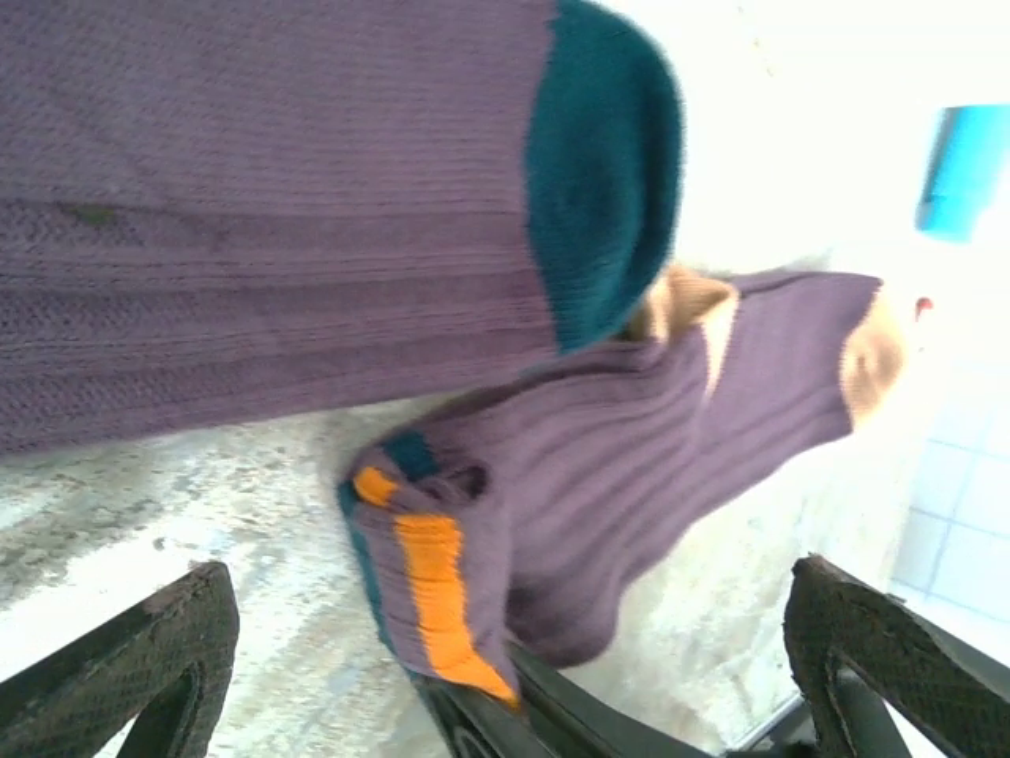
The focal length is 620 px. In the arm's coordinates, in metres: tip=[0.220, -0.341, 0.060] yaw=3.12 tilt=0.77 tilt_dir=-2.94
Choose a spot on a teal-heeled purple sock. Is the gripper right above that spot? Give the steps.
Teal-heeled purple sock: pixel (270, 207)
Where the gripper would land: (397, 519)
Gap right in the picture ≈ -0.011 m
Gap up in the picture ≈ 0.057 m
Picture right, in the arm's axes = (cos(yaw), sin(yaw)) = (cos(3.12), sin(3.12)) = (-1.000, 0.022)
Picture up, in the arm's axes = (-sin(yaw), cos(yaw)) = (-0.022, -1.000)
Move = gap right * picture right + gap up * picture up = -0.011 * (-1.000, 0.022) + 0.057 * (-0.022, -1.000) = (0.010, -0.057) m
Target = tip + move = (0.220, -0.341) + (0.010, -0.057) = (0.230, -0.398) m
Distance to move = sqrt(0.010^2 + (-0.057)^2) = 0.058 m
Lined up (within 0.02 m)? 0.058 >= 0.02, so no
